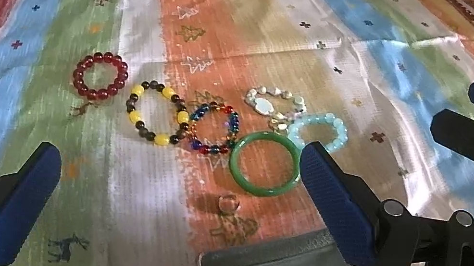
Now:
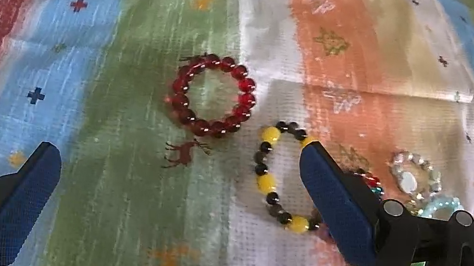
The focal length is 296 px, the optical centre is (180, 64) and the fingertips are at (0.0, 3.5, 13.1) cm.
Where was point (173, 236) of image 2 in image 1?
[74, 154]
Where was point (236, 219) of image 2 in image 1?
[116, 141]
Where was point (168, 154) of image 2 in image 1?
[72, 112]
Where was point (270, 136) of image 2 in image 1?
[136, 90]
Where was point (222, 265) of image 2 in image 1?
[107, 167]
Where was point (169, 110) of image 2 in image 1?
[72, 89]
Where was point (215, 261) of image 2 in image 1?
[102, 165]
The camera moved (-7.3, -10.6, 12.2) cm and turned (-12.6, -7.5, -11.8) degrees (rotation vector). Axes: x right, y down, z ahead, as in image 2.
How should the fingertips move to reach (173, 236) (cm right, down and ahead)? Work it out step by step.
In image 1: (74, 154)
Lens distortion: too large to triangulate
Depth by eye ≈ 17.2 cm
Right of the camera ≈ -0.5 cm
Down from the camera ≈ 11.5 cm
From the fingertips = (right, down, depth) - fingertips = (-0.5, 11.5, 17.2) - (0.0, 3.5, 13.1) = (-0.5, 8.0, 4.1) cm
Would the fingertips close on that exact spot? no
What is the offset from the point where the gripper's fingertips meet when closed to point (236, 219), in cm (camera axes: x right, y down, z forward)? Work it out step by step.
In image 1: (116, 141)
Lens distortion: too large to triangulate
Depth by eye ≈ 18.1 cm
Right of the camera ≈ 3.9 cm
Down from the camera ≈ 10.7 cm
From the fingertips = (right, down, depth) - fingertips = (3.9, 10.7, 18.1) - (0.0, 3.5, 13.1) = (3.9, 7.2, 5.0) cm
Would the fingertips close on that exact spot? no
